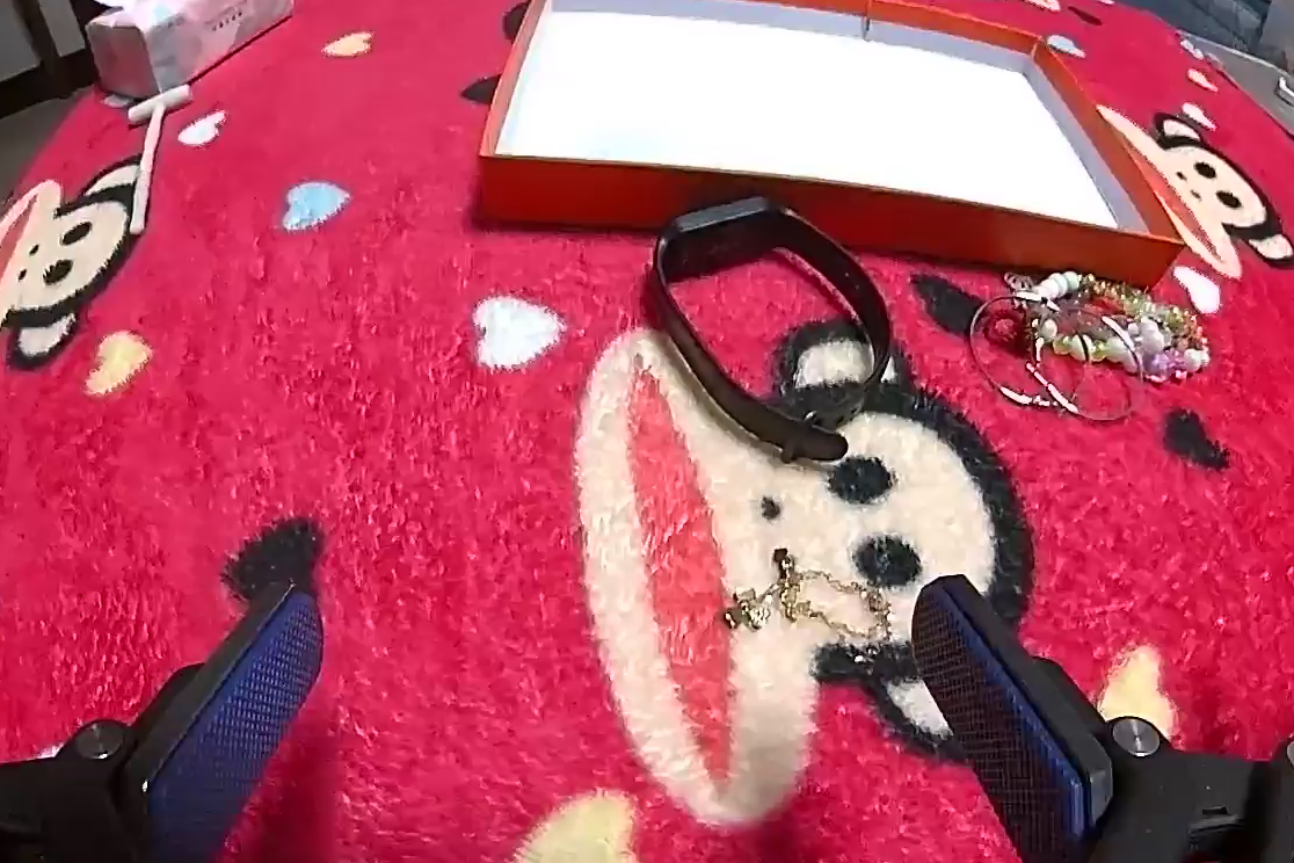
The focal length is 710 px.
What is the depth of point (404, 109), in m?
0.322
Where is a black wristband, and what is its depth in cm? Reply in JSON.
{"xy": [700, 244], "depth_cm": 24.2}
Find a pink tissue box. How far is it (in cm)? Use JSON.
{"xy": [179, 28], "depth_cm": 33.0}
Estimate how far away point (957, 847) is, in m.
0.134
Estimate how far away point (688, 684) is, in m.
0.165
